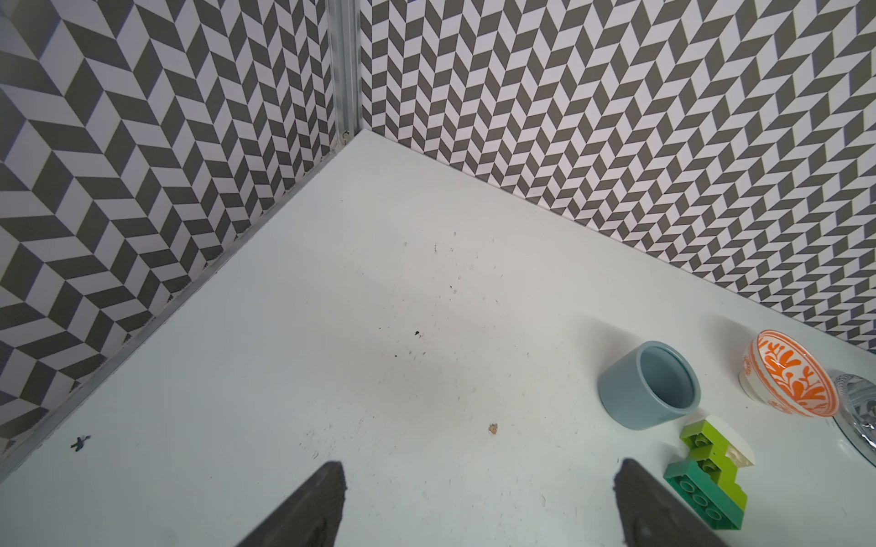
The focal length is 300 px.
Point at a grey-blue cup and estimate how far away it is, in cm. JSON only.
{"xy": [643, 390], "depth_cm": 31.1}
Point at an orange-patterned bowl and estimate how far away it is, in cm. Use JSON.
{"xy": [807, 392], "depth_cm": 42.3}
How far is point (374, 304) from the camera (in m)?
0.363
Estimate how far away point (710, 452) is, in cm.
33.4
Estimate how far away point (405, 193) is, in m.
0.488
